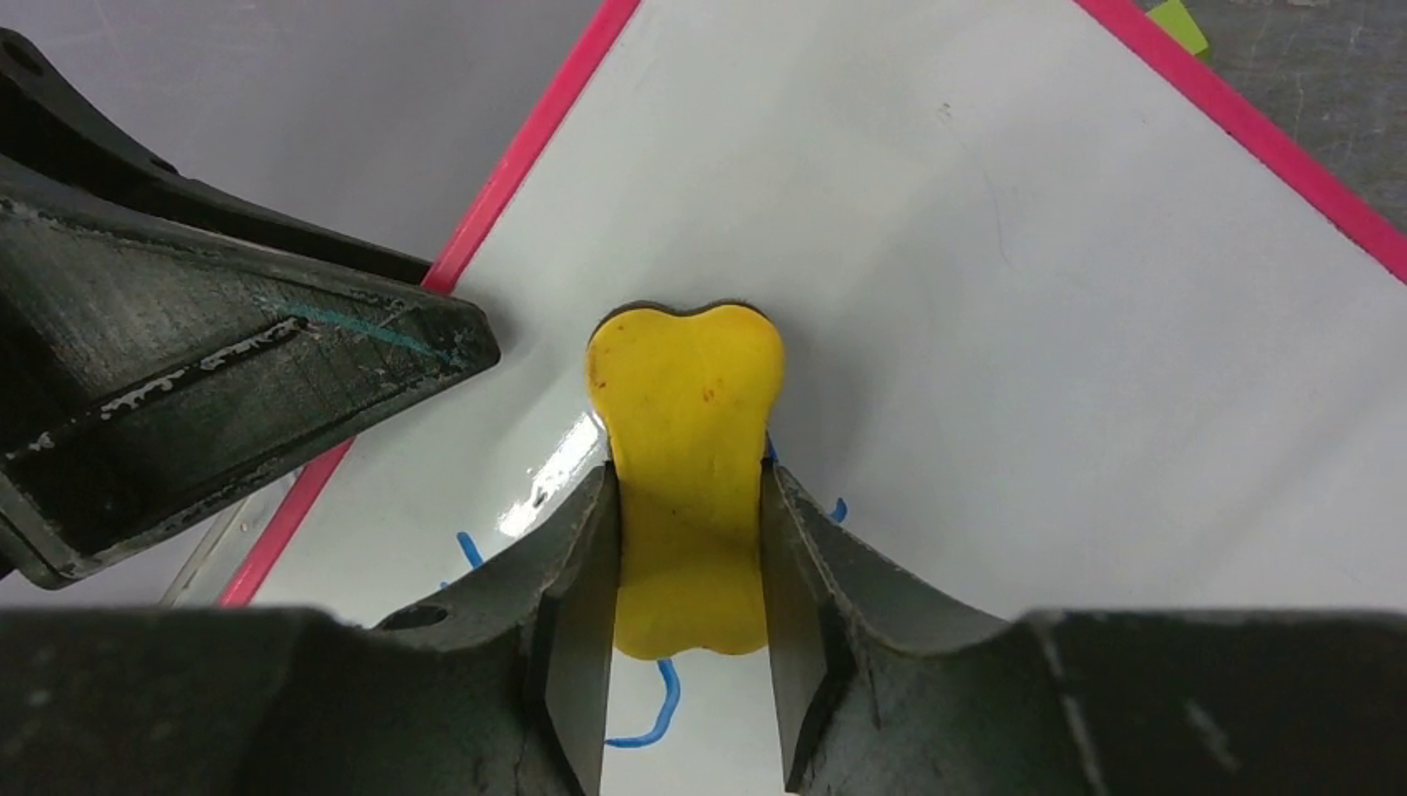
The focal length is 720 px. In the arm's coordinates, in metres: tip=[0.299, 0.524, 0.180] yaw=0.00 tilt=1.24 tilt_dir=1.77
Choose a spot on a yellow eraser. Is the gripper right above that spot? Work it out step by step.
Yellow eraser: at (681, 365)
Where the gripper would land: (692, 481)
Gap right in the picture ≈ 0.010 m
Gap up in the picture ≈ 0.017 m
Picture right, in the arm's axes = (cos(yaw), sin(yaw)) = (cos(0.00), sin(0.00)) = (1.000, 0.000)
Picture up, in the arm's axes = (-sin(yaw), cos(yaw)) = (0.000, 1.000)
Move = gap right × picture right + gap up × picture up = 0.010 × (1.000, 0.000) + 0.017 × (0.000, 1.000) = (0.010, 0.017) m
Goal = tip + move = (0.299, 0.524) + (0.010, 0.017) = (0.309, 0.541) m
Length of the move = √(0.010² + 0.017²) = 0.01972 m
Lined up (within 0.02 m)? 0.01972 < 0.02, so yes
